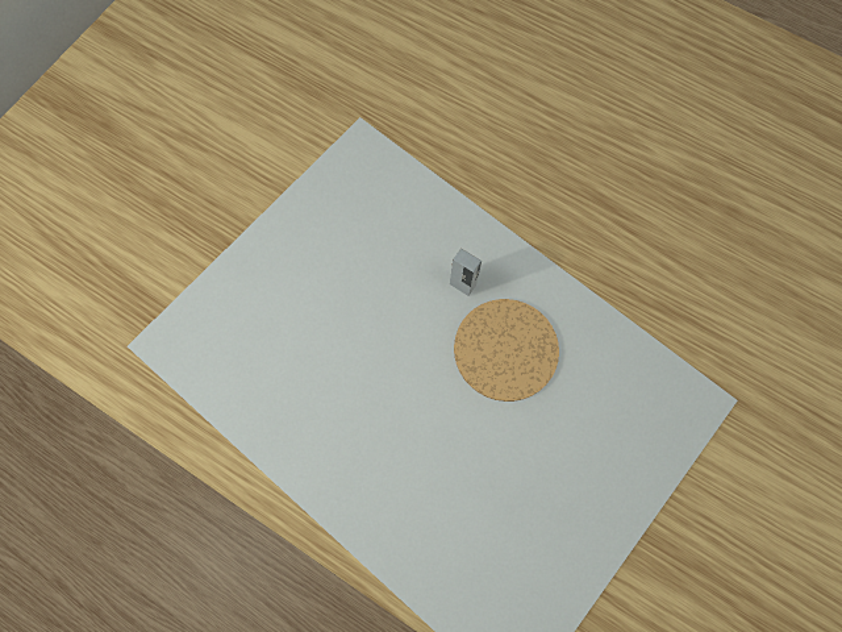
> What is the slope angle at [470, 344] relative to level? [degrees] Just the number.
0
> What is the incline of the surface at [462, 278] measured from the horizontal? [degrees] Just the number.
90
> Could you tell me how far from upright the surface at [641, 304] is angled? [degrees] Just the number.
90
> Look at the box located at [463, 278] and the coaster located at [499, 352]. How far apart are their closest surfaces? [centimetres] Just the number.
1.2
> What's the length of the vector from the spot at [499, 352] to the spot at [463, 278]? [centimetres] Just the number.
6.8
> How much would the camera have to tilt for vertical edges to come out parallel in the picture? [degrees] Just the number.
72
